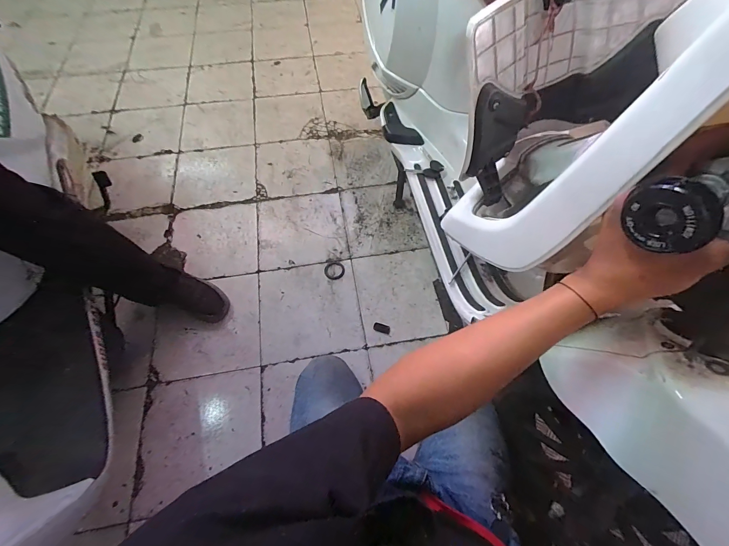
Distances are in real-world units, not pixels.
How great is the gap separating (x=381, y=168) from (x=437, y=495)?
1.06 meters

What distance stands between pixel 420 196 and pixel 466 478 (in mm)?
550

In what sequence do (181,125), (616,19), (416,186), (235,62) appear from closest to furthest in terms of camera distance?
(616,19), (416,186), (181,125), (235,62)

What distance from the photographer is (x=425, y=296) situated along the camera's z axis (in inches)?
39.65

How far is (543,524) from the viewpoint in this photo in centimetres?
71.7

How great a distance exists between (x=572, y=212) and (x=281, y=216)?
978 millimetres

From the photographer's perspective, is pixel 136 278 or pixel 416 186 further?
pixel 136 278

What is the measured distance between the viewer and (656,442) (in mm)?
340

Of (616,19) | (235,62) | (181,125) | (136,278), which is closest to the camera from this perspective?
(616,19)

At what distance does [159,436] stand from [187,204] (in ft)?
2.47

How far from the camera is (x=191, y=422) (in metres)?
0.82

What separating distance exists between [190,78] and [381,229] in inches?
45.95

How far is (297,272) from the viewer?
103.8cm

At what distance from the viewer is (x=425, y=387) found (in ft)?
1.05

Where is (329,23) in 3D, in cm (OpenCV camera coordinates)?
(-18.6, -133.2, 173.1)

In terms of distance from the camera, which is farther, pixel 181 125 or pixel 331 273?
pixel 181 125

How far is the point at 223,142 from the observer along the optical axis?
1.31m

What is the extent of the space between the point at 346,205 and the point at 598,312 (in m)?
0.96

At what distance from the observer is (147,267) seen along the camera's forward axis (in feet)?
3.38

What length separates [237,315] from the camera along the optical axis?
37.81 inches

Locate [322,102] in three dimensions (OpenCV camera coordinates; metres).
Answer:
(-0.187, -0.752, 1.432)

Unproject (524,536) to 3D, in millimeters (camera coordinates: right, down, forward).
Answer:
(351, 581, 715)

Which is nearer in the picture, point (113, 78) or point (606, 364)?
point (606, 364)
